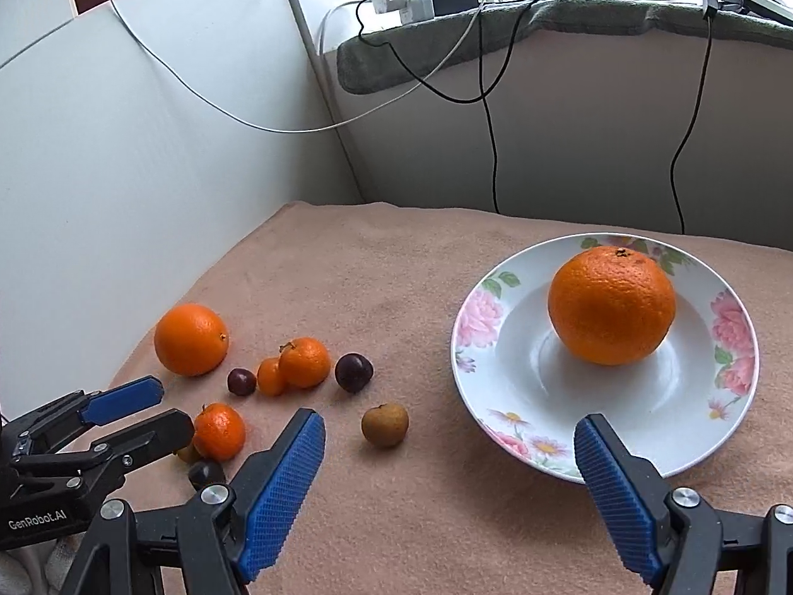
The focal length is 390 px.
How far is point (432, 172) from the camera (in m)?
0.54
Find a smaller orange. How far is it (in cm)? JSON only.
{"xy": [221, 432], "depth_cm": 21.8}
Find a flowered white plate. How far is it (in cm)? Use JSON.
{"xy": [677, 404], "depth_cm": 18.1}
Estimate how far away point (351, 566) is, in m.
0.17
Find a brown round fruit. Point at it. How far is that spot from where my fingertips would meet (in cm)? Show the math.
Where the fingertips would meet: pixel (449, 421), depth ~ 12.9 cm
Brown round fruit: pixel (386, 424), depth ~ 20.9 cm
Forward = object depth - fingertip depth = 20.9 - 12.9 = 8.0 cm
Right of the fingertips ~ -3.5 cm
Down from the fingertips ~ 2.4 cm
Straight-line distance = sqrt(forward**2 + right**2 + down**2) = sqrt(8.0**2 + (-3.5)**2 + 2.4**2) = 9.1 cm
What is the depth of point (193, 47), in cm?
31.3
